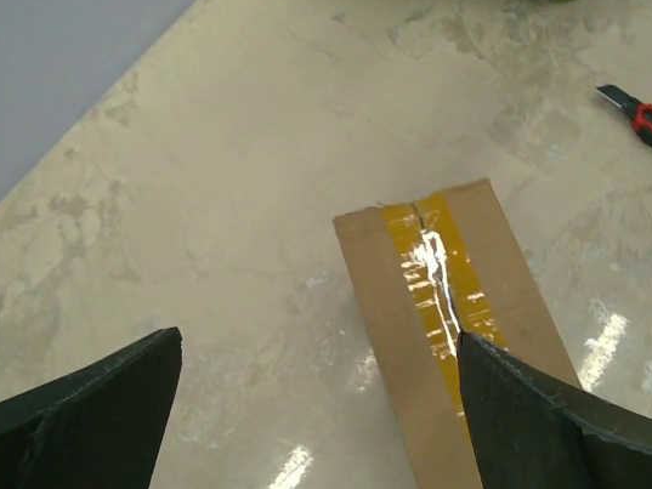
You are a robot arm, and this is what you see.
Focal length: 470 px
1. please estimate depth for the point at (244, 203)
501 millimetres.
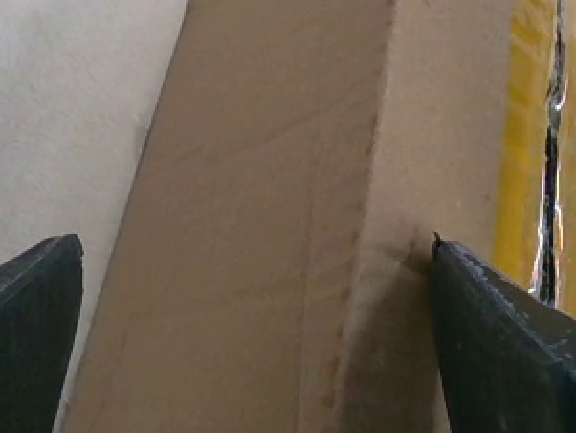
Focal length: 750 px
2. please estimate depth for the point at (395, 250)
146 millimetres.
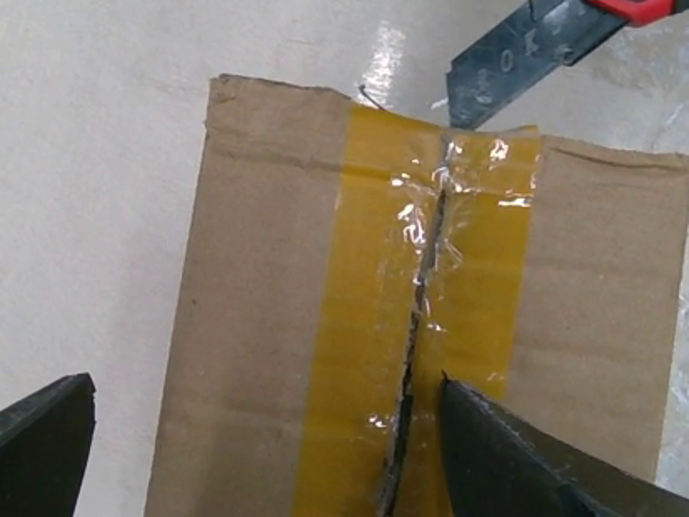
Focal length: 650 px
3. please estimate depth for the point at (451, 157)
150 millimetres.
